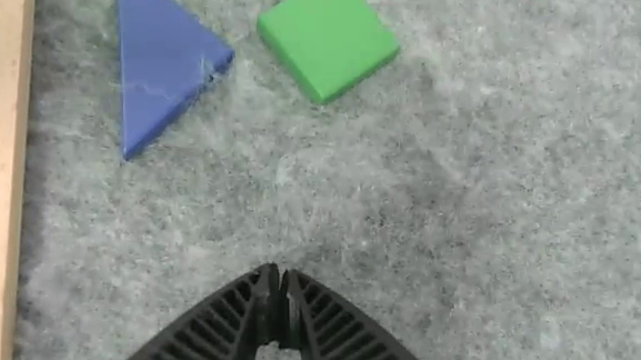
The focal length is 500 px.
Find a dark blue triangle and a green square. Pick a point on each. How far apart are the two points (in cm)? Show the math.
Dark blue triangle: at (157, 57), depth ~ 16.2 cm
Green square: at (330, 36), depth ~ 17.4 cm
Offset in the image plane ~ 5.7 cm
Depth offset = 17.4 - 16.2 = 1.2 cm
Total distance = sqrt(offset in the image plane**2 + depth offset**2) = sqrt(5.7**2 + 1.2**2) = 5.8 cm
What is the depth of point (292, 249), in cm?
16.1
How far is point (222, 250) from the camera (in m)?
0.157
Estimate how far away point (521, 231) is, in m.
0.180
